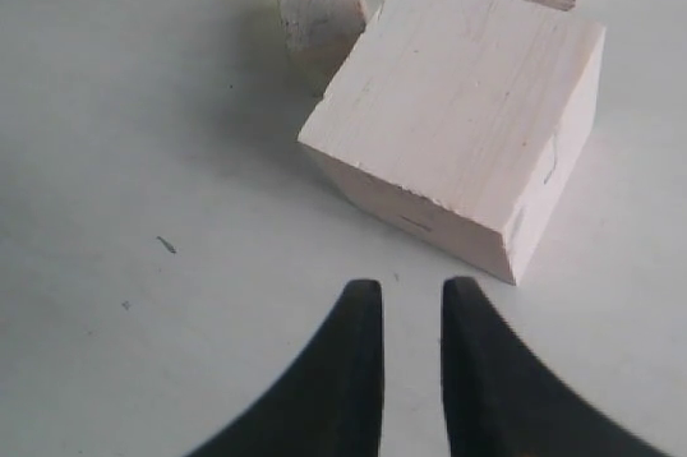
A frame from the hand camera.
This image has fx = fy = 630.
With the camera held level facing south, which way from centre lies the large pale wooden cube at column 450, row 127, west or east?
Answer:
west
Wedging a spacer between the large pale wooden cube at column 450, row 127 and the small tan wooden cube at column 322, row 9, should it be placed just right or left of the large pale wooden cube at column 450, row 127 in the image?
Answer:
left
